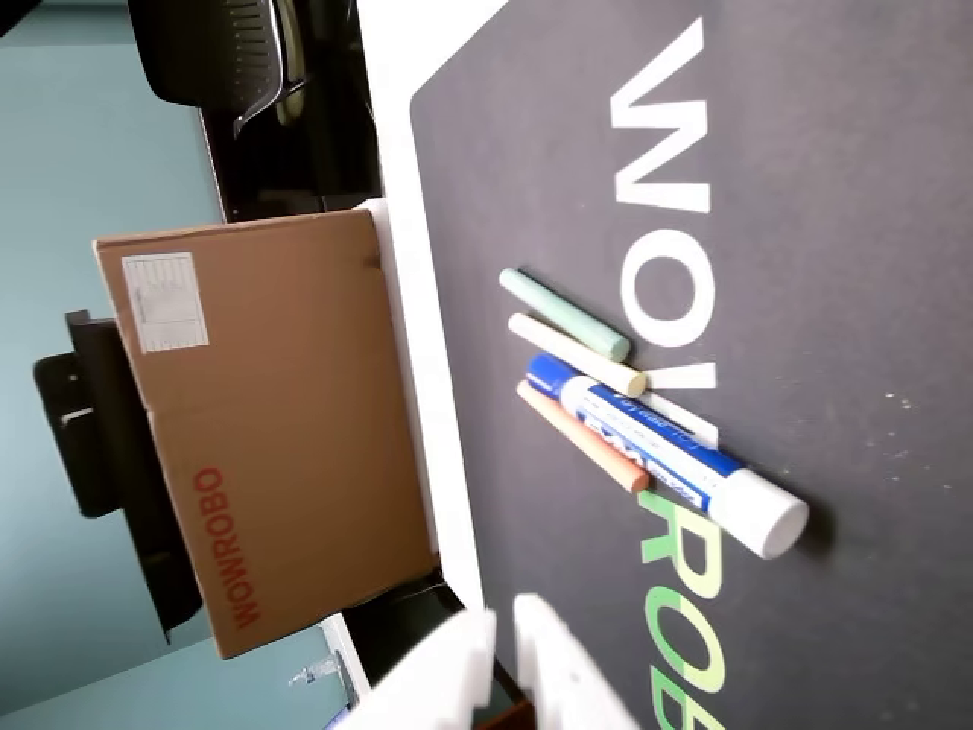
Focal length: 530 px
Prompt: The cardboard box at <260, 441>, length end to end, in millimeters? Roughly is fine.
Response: 390 millimetres

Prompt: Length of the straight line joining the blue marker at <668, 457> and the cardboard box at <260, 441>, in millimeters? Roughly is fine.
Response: 403 millimetres

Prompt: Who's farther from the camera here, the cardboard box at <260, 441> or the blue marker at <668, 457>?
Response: the cardboard box

